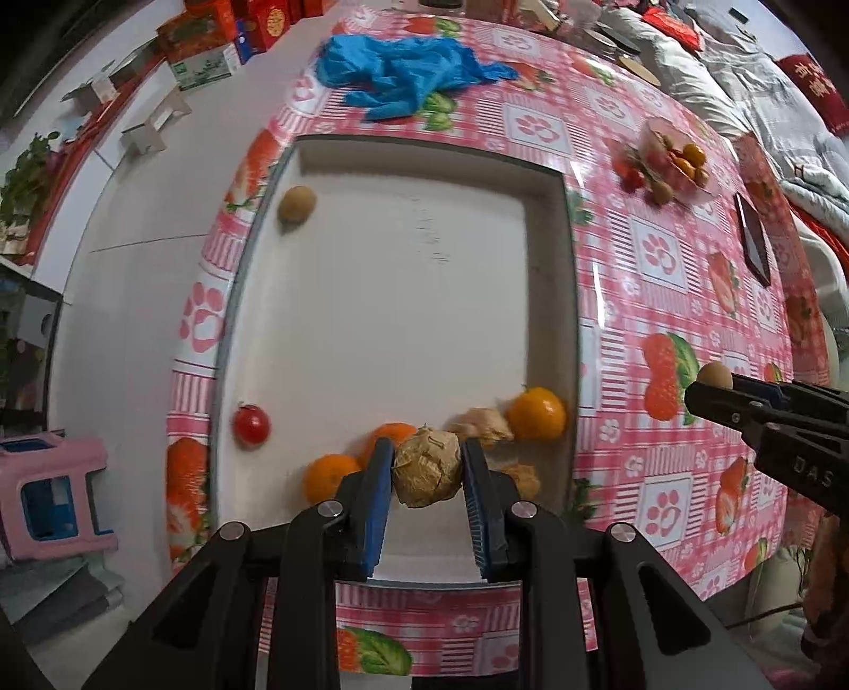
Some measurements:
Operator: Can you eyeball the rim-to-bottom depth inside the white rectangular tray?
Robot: 2.8 cm
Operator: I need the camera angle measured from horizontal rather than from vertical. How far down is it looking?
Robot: 77 deg
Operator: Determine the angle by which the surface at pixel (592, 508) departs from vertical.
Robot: 90 deg
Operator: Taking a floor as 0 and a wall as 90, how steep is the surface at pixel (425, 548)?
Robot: 0 deg
